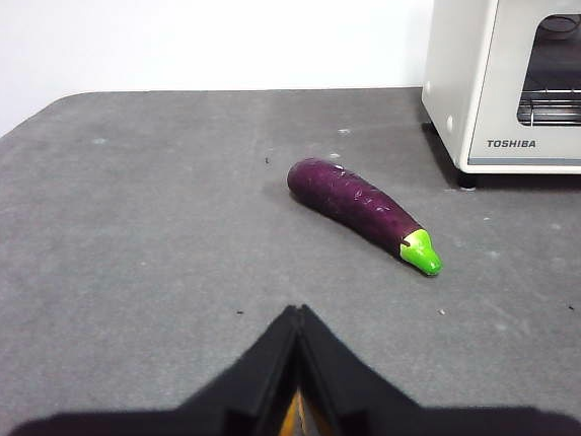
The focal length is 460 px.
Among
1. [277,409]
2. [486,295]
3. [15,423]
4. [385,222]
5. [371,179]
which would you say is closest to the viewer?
[277,409]

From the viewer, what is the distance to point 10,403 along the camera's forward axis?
0.816ft

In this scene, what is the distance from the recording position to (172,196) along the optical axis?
0.44 m

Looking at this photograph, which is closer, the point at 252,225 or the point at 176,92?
the point at 252,225

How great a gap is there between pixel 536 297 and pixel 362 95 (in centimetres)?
46.1

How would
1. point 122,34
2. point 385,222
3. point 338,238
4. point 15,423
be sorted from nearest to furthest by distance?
point 15,423 → point 385,222 → point 338,238 → point 122,34

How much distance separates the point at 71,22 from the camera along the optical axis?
2.261 ft

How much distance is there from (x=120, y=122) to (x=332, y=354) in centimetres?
60.2

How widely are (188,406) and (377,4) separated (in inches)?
27.85

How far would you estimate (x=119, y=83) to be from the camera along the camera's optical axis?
2.409ft

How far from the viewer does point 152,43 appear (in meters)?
0.70

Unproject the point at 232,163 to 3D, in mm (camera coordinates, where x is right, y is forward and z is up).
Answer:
(-63, 502, 59)

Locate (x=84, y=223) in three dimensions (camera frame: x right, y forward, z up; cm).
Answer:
(-17.8, 40.3, -0.5)

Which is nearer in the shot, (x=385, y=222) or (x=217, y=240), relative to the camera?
(x=385, y=222)

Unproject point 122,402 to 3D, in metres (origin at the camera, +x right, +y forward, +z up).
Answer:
(-0.090, 0.247, -0.099)

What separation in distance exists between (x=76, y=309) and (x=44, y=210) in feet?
0.52

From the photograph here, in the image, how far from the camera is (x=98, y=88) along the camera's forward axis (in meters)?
0.74

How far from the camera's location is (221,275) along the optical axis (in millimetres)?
337

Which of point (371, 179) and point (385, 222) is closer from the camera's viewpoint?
point (385, 222)

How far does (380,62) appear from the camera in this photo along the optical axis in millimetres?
723

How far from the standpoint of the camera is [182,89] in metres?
0.74

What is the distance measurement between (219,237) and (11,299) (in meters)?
0.15

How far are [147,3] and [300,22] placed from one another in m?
0.22
